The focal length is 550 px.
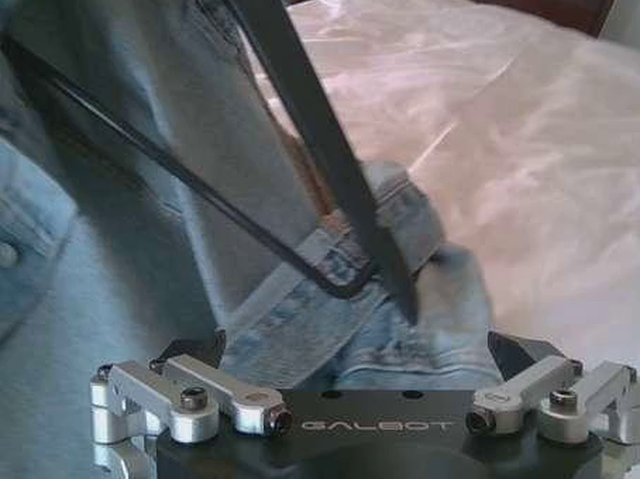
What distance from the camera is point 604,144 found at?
0.80m

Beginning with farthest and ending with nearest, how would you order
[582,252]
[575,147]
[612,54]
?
[612,54], [575,147], [582,252]

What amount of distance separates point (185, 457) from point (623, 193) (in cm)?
70.5

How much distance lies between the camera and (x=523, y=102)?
87.1 cm

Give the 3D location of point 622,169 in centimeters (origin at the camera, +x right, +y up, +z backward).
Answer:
(41.5, 9.6, -74.1)

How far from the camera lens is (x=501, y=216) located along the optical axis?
582 millimetres

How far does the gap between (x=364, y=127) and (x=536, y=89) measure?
418 mm

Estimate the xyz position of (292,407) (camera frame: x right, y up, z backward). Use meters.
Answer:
(-0.007, -0.041, -0.135)

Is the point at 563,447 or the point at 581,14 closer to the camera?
the point at 563,447

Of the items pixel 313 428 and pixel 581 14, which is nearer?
pixel 313 428

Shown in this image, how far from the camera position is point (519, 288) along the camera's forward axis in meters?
0.50

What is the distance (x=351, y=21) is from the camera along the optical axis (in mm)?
1044

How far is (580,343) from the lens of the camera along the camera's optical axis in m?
0.46

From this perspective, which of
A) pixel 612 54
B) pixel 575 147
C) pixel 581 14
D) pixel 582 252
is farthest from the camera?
pixel 581 14

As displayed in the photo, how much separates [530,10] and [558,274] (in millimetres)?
2588

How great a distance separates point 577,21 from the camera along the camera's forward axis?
2610 mm

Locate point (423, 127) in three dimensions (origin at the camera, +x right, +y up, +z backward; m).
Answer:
(0.135, 0.147, -0.713)

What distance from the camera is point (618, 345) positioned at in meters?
0.47

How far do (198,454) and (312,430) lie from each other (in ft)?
0.08

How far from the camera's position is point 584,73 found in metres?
1.06

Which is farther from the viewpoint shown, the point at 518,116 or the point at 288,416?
the point at 518,116

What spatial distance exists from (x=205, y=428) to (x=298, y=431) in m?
0.02

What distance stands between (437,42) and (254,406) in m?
1.05
